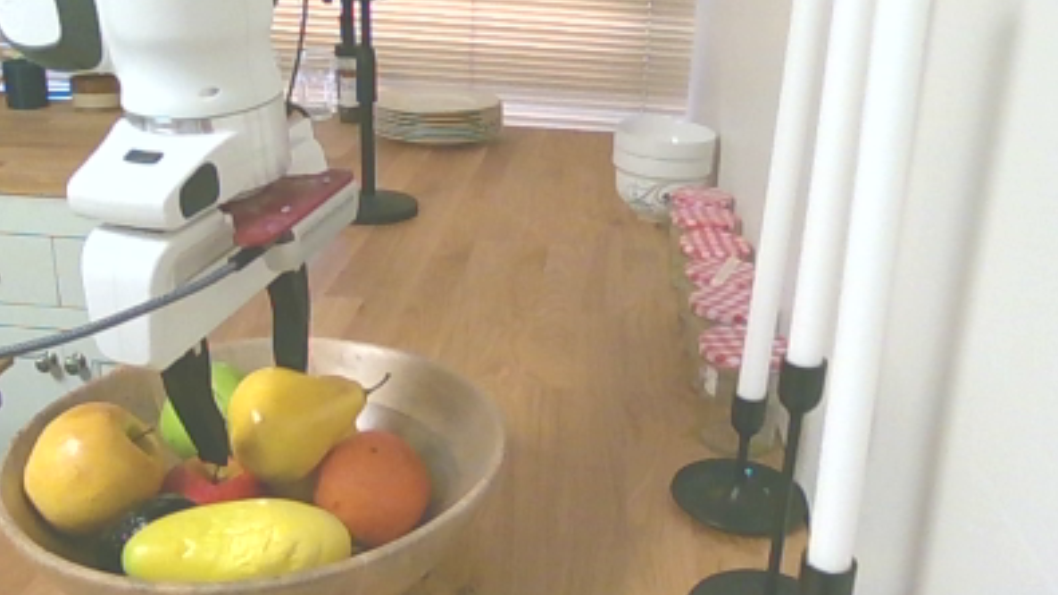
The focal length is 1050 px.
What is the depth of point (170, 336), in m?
0.56
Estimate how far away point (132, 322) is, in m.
0.54
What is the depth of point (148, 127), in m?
0.56
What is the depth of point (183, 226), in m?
0.55
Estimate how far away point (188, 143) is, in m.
0.56
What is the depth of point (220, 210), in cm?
58.9
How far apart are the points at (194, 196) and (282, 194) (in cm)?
11.0
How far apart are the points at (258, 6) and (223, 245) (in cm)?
13.9
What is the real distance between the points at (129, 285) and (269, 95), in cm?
12.6
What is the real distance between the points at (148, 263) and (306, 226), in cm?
15.6
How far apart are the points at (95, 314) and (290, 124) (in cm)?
18.2
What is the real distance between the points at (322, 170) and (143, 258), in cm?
17.6
